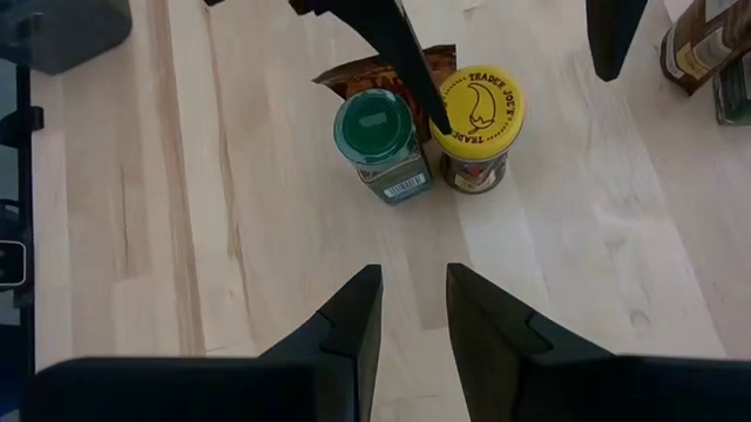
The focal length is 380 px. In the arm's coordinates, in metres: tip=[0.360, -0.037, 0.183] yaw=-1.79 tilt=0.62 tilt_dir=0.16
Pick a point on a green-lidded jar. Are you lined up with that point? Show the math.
Green-lidded jar: at (378, 133)
Where the gripper would land if it went straight down: (455, 287)
Gap right in the picture ≈ -0.030 m
Gap up in the picture ≈ 0.080 m
Picture right, in the arm's axes = (cos(yaw), sin(yaw)) = (cos(-1.79), sin(-1.79)) = (-0.217, -0.976)
Picture up, in the arm's axes = (-sin(yaw), cos(yaw)) = (0.976, -0.217)
Move = gap right * picture right + gap up * picture up = -0.030 * (-0.217, -0.976) + 0.080 * (0.976, -0.217) = (0.085, 0.012) m
Target = tip + move = (0.360, -0.037) + (0.085, 0.012) = (0.445, -0.025) m
Length of the move = sqrt(0.085^2 + 0.012^2) = 0.086 m
Lined up (within 0.02 m)? 0.086 >= 0.02, so no
